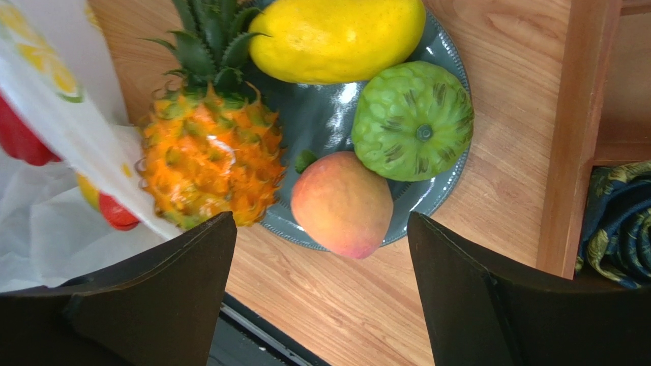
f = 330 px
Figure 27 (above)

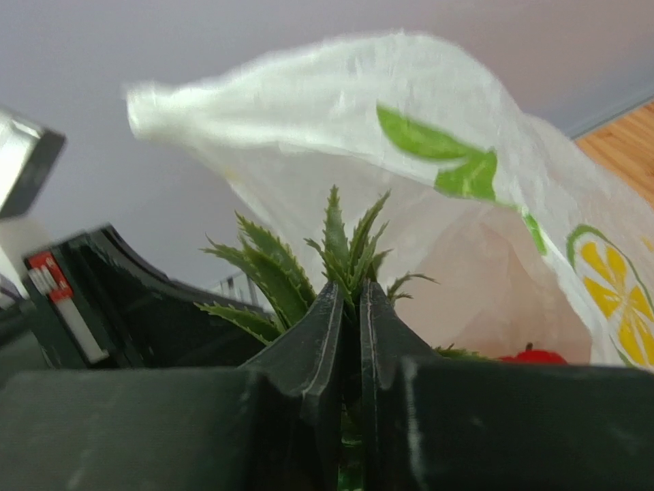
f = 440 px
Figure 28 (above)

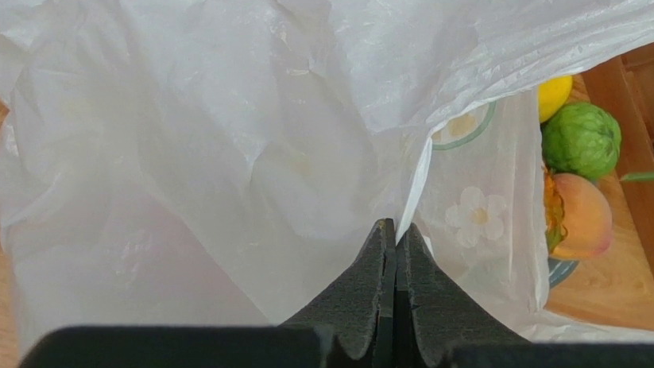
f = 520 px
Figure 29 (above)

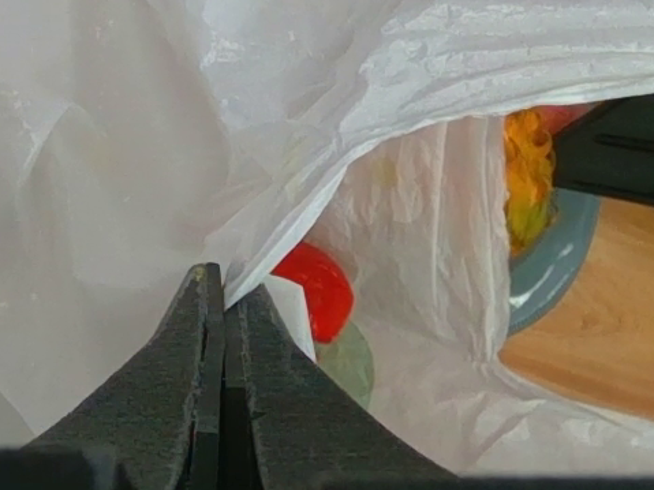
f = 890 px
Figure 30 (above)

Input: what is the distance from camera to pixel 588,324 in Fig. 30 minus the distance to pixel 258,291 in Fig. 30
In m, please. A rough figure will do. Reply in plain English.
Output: Behind pixel 258,291 in Fig. 30, at a greater camera distance, sits pixel 588,324 in Fig. 30, by 0.40 m.
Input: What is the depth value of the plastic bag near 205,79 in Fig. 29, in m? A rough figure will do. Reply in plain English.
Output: Judging by eye, the plastic bag near 205,79 in Fig. 29 is 0.22 m from the camera.
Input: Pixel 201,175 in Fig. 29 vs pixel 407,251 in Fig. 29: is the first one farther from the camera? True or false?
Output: true
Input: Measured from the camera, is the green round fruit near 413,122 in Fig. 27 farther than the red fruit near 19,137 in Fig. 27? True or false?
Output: false
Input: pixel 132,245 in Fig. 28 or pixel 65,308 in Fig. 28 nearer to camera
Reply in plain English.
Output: Between pixel 132,245 in Fig. 28 and pixel 65,308 in Fig. 28, the one closer to the camera is pixel 65,308 in Fig. 28.
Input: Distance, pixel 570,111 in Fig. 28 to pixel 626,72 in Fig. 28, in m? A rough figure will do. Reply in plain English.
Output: The distance of pixel 570,111 in Fig. 28 from pixel 626,72 in Fig. 28 is about 0.09 m.
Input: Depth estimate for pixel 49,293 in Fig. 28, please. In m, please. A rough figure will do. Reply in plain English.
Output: The distance between the lens and pixel 49,293 in Fig. 28 is 0.18 m.
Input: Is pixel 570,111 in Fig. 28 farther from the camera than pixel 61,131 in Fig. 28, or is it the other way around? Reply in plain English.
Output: Between pixel 61,131 in Fig. 28 and pixel 570,111 in Fig. 28, the one that lies farther from the camera is pixel 570,111 in Fig. 28.
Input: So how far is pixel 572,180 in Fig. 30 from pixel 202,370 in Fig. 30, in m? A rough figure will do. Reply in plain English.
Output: The real-world distance between pixel 572,180 in Fig. 30 and pixel 202,370 in Fig. 30 is approximately 0.32 m.
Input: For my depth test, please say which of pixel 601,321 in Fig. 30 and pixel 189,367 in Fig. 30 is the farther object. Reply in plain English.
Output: For pixel 601,321 in Fig. 30 versus pixel 189,367 in Fig. 30, the deeper object is pixel 601,321 in Fig. 30.
